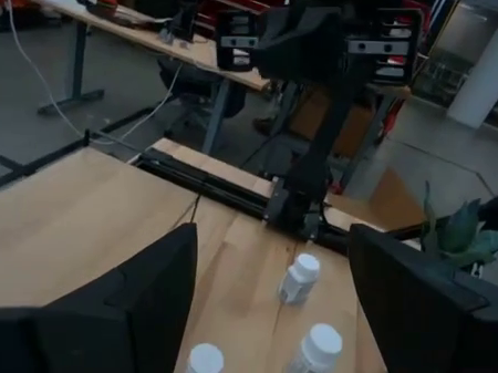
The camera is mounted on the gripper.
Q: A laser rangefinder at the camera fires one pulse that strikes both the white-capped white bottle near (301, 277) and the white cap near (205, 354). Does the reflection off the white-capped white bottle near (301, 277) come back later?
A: yes
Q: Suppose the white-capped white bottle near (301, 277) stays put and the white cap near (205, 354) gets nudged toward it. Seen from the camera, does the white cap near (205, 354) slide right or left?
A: right
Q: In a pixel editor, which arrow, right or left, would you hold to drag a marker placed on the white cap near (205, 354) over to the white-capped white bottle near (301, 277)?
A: right
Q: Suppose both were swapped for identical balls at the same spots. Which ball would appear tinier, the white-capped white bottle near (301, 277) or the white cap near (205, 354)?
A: the white-capped white bottle
